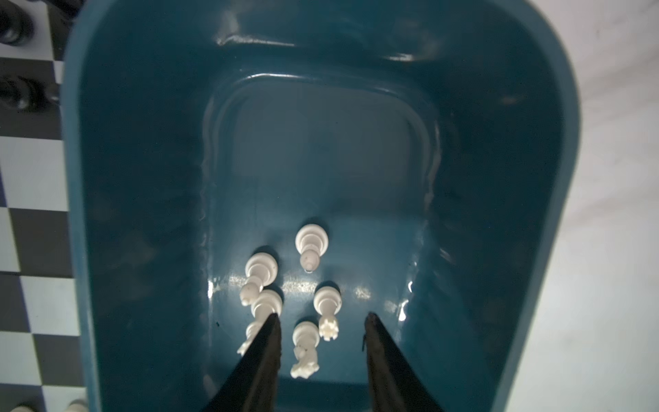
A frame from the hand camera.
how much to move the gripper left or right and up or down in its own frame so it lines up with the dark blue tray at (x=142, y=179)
2.9 in left / 1.9 in up.
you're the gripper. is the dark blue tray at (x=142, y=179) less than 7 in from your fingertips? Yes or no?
Yes.
